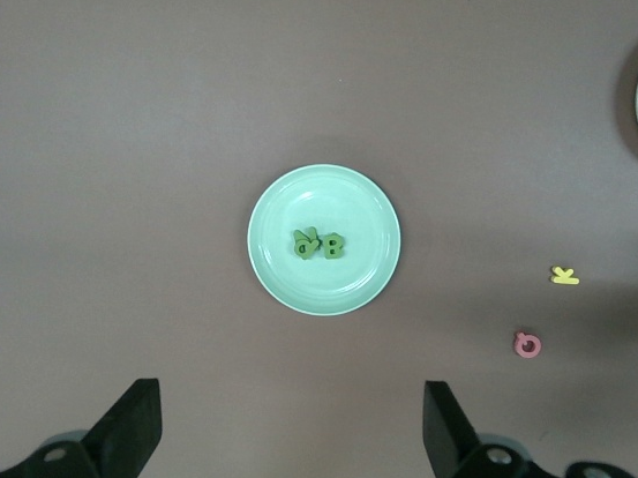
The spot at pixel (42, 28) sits 588 mm from the camera.
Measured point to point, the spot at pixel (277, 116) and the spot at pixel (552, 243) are 403 mm apart.
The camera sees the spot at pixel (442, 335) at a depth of 621 mm.
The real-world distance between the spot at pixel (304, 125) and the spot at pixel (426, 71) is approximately 172 mm.
